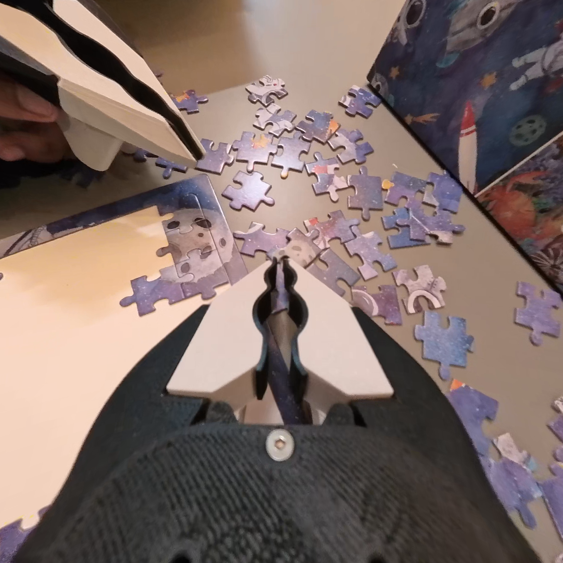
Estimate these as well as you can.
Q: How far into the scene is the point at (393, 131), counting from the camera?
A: The estimated depth of the point at (393, 131) from the camera is 208 mm.
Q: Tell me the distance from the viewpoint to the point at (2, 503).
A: Relative to the camera, the point at (2, 503) sits at a depth of 126 mm.
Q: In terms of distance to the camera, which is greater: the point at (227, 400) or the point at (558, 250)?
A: Comparing the point at (558, 250) and the point at (227, 400), the more distant object is the point at (558, 250).
